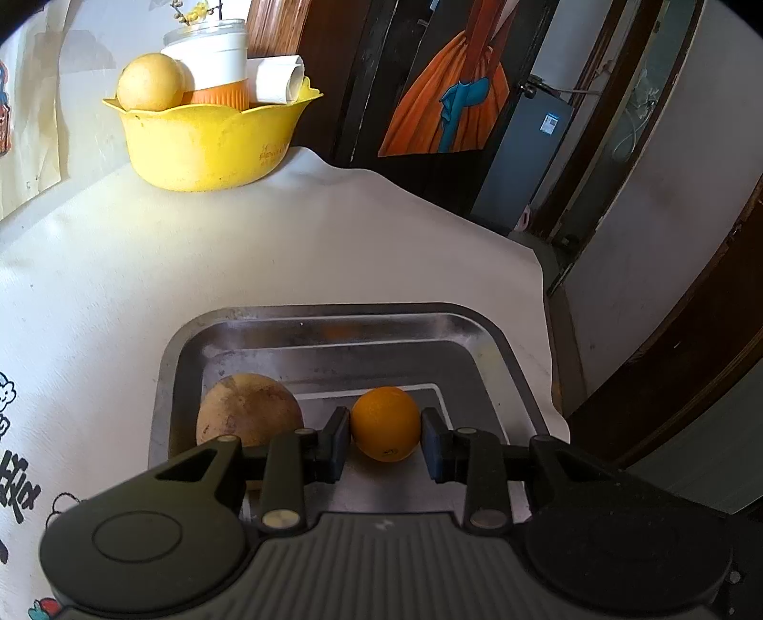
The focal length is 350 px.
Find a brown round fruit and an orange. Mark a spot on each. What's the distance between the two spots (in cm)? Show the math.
Brown round fruit: pixel (252, 408), depth ≈ 12.8 cm
Orange: pixel (385, 422), depth ≈ 13.7 cm
Gap in the image plane ≈ 5.1 cm
Depth gap = 13.7 - 12.8 = 0.9 cm
Total distance = sqrt(gap in the image plane^2 + depth gap^2) = sqrt(5.1^2 + 0.9^2) = 5.2 cm
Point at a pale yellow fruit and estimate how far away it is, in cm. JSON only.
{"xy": [149, 82], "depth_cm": 16.4}
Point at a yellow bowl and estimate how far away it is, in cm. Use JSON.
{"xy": [197, 147], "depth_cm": 22.5}
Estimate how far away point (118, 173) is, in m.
0.274
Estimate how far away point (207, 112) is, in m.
0.196
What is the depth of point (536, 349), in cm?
26.8
